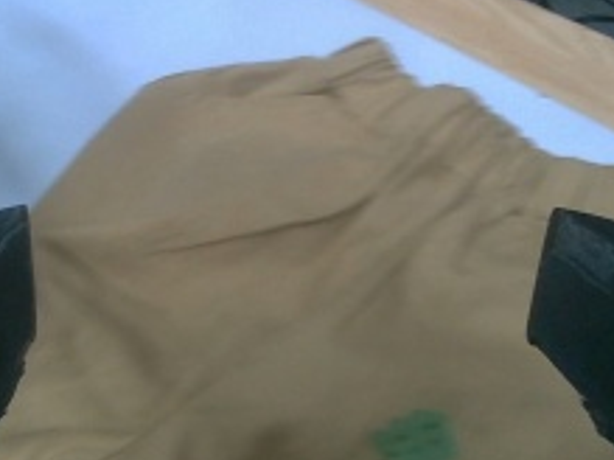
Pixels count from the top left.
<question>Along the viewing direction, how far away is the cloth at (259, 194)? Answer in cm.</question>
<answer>Close to 25.5 cm.</answer>
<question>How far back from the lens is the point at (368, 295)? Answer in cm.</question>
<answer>Roughly 23.6 cm.</answer>
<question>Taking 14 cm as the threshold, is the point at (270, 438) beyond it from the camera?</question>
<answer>yes</answer>
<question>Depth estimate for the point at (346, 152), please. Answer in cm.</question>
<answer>About 28.0 cm from the camera.</answer>
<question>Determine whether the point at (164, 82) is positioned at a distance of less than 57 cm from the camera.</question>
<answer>yes</answer>
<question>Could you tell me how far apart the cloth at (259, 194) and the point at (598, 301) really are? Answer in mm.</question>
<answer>They're about 183 mm apart.</answer>
